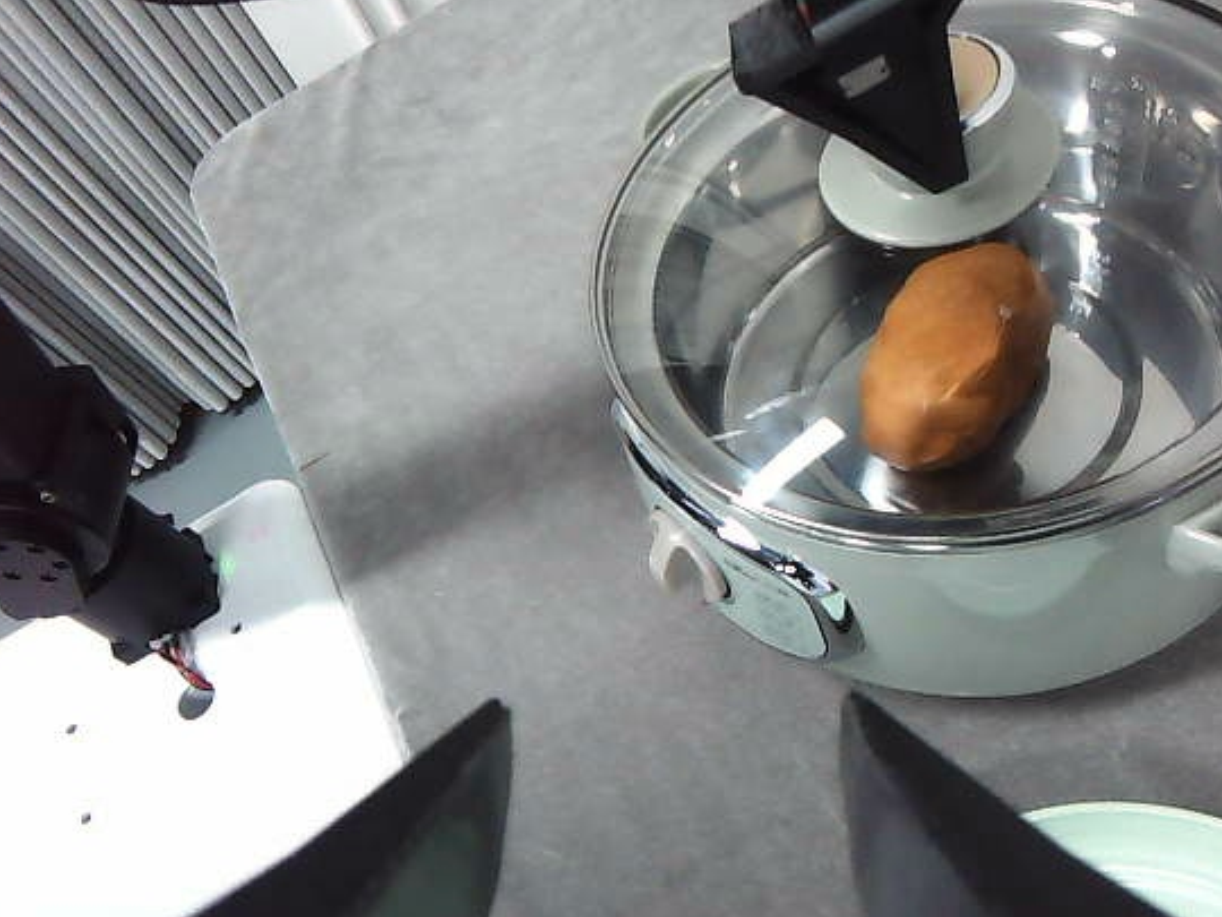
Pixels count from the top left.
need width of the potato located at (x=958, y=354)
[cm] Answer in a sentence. Edge to edge, the potato located at (x=958, y=354) spans 6.4 cm.
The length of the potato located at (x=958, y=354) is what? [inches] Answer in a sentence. Lengthwise, the potato located at (x=958, y=354) comes in at around 3.5 in.
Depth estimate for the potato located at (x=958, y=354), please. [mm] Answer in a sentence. The potato located at (x=958, y=354) lies at roughly 353 mm from the camera.
